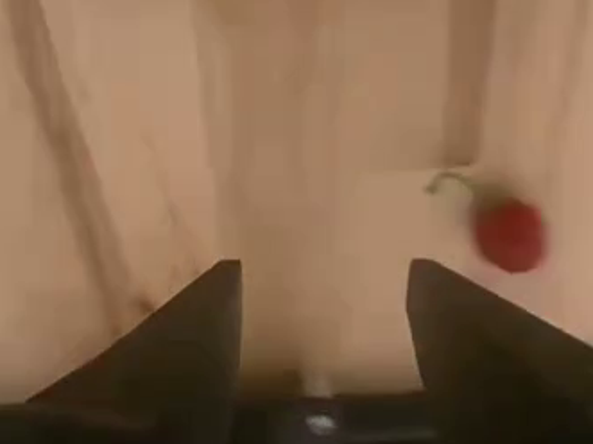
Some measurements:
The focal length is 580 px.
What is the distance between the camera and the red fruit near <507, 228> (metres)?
0.21 m

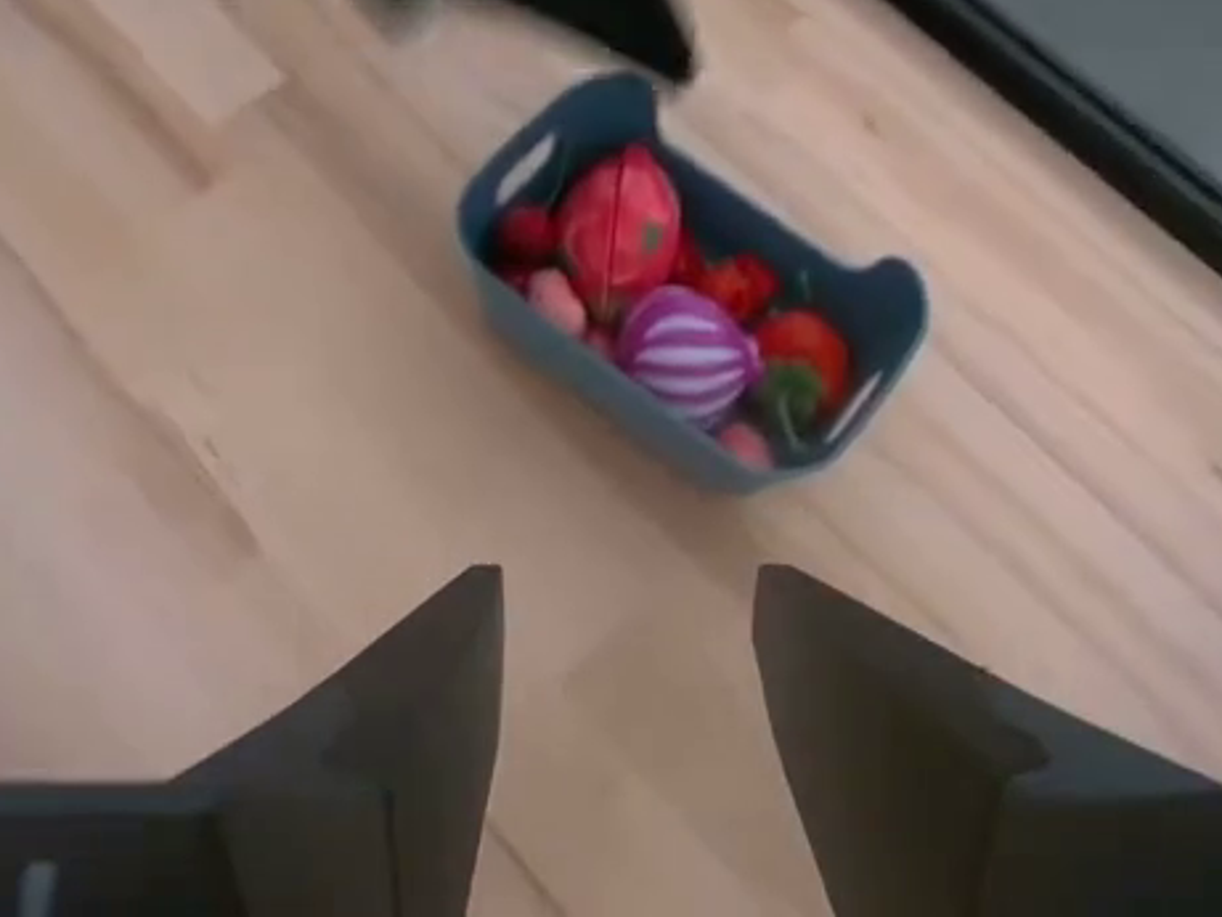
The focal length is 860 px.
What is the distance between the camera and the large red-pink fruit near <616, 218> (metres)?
0.31 m

